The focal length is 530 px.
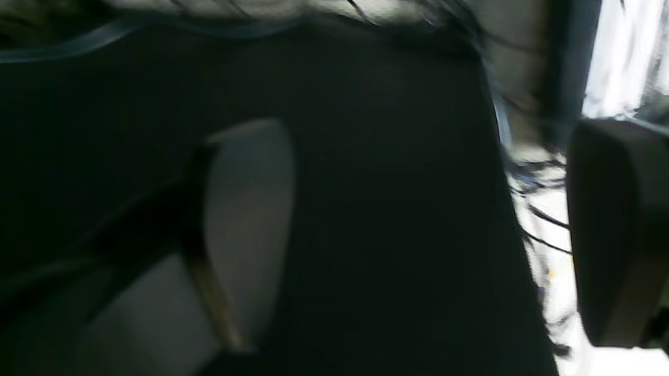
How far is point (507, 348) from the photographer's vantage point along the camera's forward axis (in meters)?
0.27

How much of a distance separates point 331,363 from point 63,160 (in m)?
0.27

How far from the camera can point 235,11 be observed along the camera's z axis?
0.67m

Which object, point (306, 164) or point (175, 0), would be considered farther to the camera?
point (175, 0)

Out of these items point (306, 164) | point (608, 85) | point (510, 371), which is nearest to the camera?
point (510, 371)

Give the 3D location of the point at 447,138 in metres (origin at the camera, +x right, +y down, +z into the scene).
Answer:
(0.096, -0.042, 0.443)

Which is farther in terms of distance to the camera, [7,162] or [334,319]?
[7,162]

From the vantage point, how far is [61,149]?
442mm

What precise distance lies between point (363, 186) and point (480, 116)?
0.505ft

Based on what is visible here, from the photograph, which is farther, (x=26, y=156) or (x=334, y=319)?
(x=26, y=156)

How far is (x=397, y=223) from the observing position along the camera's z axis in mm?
356

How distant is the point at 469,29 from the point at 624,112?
23.2cm

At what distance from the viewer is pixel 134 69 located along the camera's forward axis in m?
0.55

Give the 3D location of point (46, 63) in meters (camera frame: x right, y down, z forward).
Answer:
(-0.259, -0.115, 0.554)

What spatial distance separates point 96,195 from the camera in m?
0.40

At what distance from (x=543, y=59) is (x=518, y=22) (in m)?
0.06

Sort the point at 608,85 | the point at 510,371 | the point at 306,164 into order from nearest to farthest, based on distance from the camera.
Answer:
the point at 510,371, the point at 306,164, the point at 608,85

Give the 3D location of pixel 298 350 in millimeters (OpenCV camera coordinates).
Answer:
(-16, 83, 281)

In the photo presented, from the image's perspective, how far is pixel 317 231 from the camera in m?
0.35

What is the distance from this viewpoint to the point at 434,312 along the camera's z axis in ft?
0.96

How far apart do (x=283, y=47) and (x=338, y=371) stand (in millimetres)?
402

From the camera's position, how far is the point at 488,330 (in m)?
0.28

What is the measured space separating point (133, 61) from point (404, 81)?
10.17 inches
